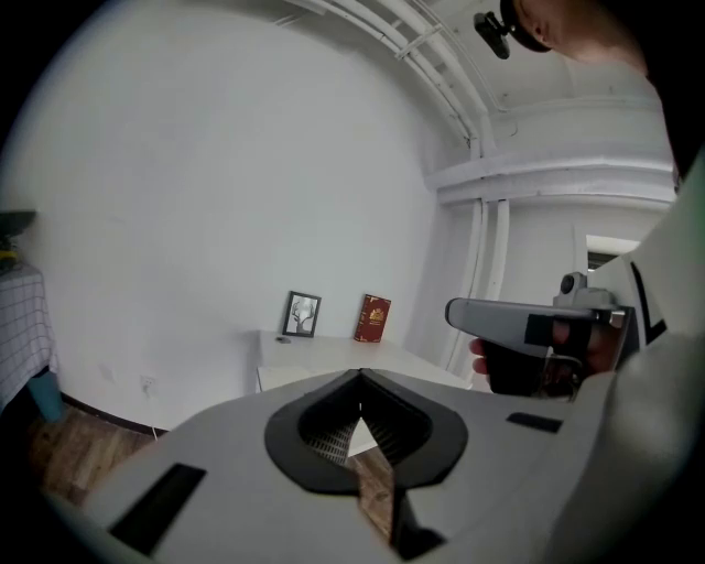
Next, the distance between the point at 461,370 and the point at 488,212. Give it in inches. Best guess: 48.1 inches.
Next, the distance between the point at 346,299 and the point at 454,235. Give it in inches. Best guess: 48.5 inches.
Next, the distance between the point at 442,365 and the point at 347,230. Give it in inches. Best guess: 44.2 inches.
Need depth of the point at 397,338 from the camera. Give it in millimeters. The camera is 1172 millimeters from the point at 397,338.
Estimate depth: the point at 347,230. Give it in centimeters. About 85.7 centimeters.
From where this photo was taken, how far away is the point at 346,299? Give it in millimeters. 901 millimeters from the camera.
